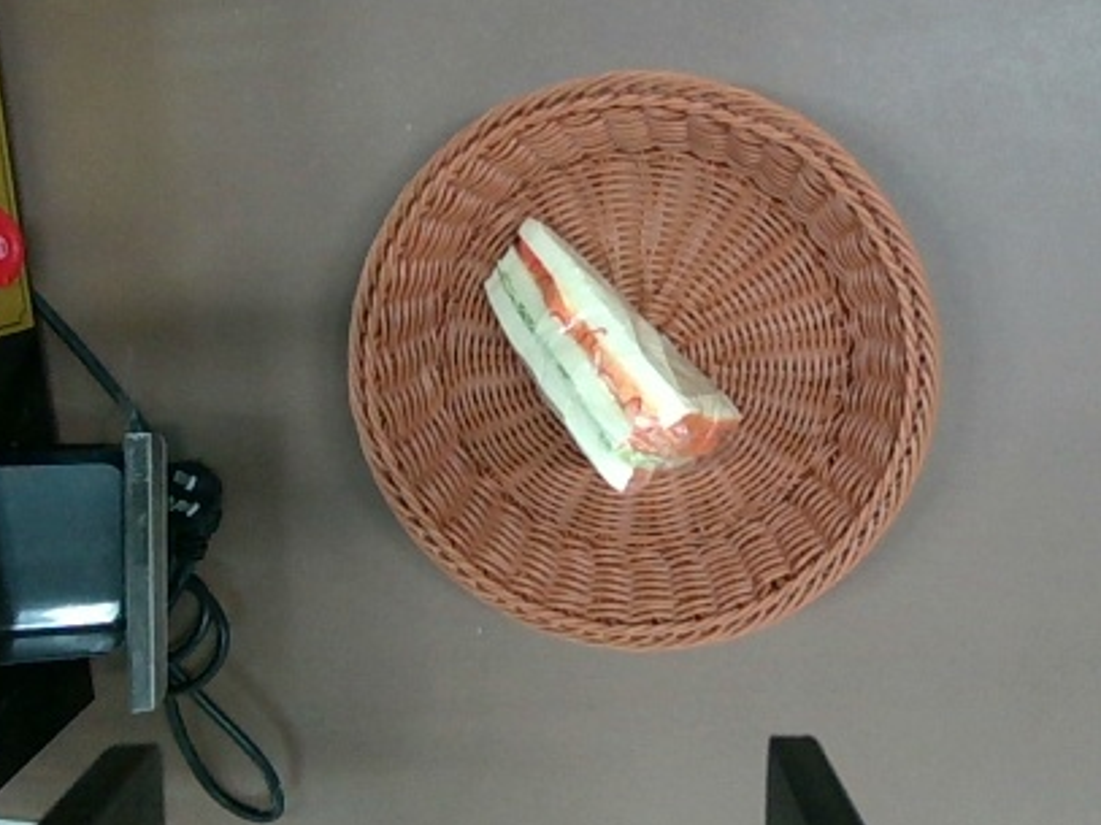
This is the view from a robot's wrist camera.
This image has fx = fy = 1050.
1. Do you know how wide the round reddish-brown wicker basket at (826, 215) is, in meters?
0.291 m
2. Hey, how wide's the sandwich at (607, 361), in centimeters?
5.9 cm
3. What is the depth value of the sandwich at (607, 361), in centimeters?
46.9 cm
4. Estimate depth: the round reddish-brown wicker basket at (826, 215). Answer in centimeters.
51.8 cm
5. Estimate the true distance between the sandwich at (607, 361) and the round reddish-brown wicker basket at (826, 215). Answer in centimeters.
13.8 cm
